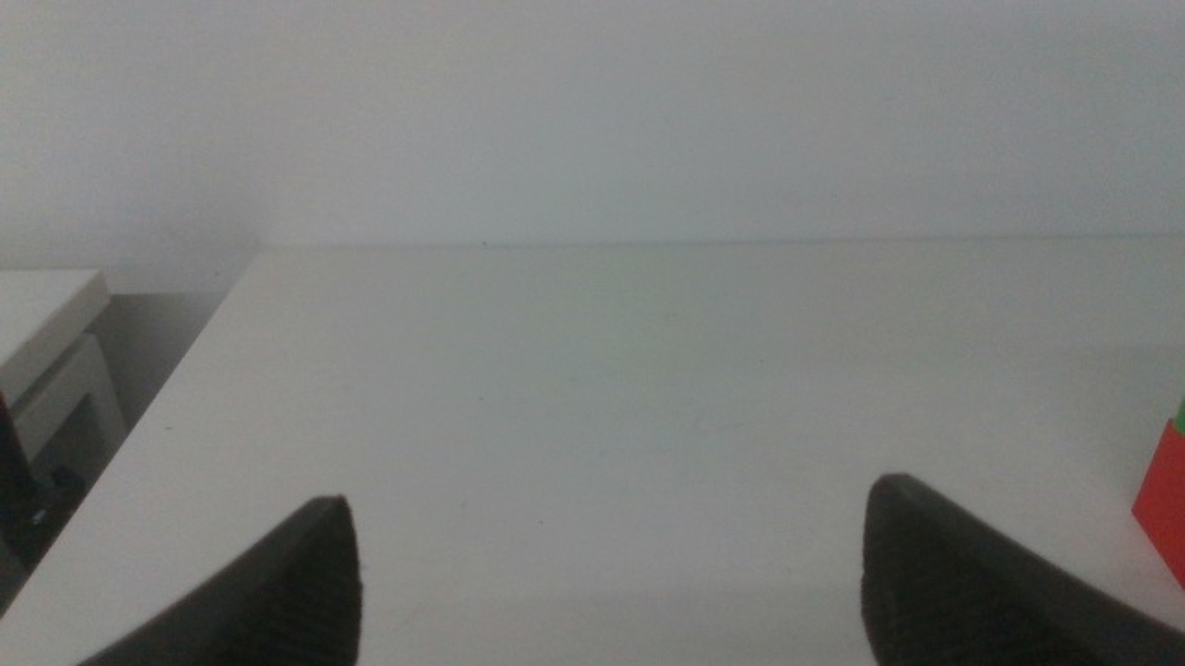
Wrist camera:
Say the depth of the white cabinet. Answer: I'd estimate 557mm.
